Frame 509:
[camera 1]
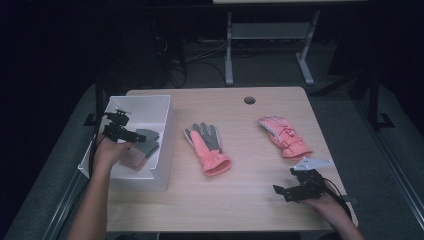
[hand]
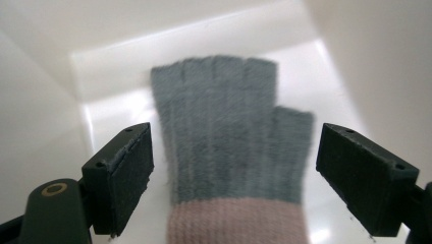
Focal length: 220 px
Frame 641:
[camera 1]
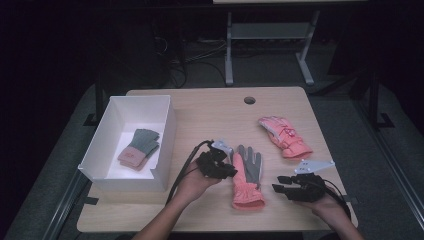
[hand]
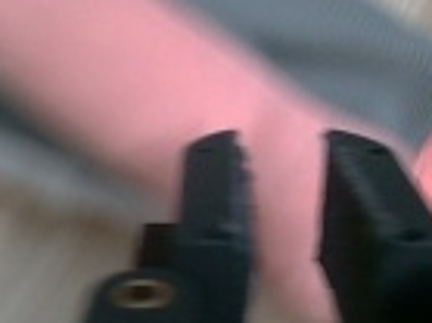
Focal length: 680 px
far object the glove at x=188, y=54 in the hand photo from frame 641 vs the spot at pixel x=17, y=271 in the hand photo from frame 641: the spot at pixel x=17, y=271 in the hand photo from frame 641
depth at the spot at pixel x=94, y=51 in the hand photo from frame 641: 137mm
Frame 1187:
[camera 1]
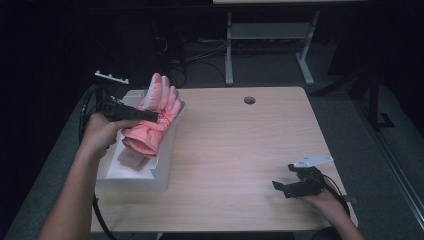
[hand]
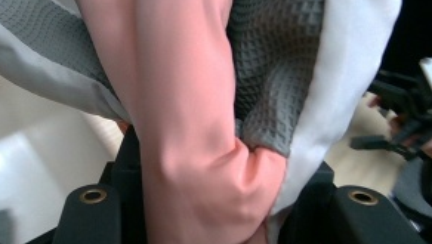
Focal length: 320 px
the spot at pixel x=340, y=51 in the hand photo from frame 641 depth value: 179mm
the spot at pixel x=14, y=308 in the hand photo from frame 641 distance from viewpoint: 154mm
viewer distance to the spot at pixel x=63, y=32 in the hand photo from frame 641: 138mm
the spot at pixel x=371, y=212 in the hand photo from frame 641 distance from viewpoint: 84mm
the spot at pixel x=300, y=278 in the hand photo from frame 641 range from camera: 134mm
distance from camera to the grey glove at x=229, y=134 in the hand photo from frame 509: 175mm
